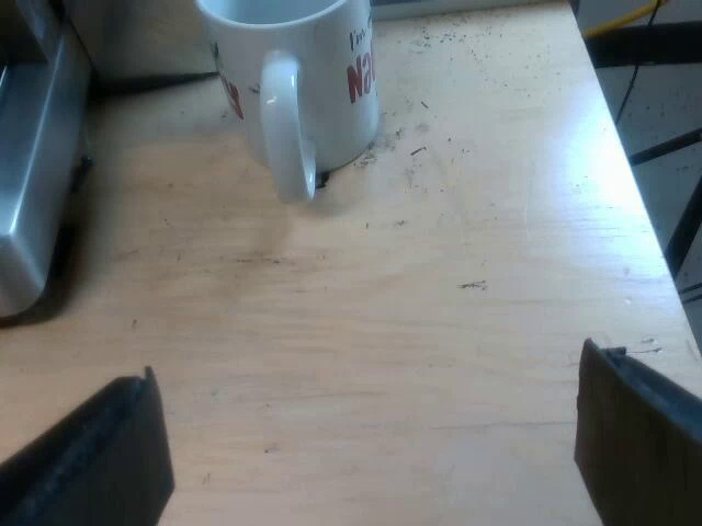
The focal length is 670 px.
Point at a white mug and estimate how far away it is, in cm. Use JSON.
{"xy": [302, 82], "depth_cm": 31.4}
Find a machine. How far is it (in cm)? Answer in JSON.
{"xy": [33, 164], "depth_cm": 32.1}
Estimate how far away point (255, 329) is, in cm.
31.8
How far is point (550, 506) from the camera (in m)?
0.260
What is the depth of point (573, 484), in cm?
26.4
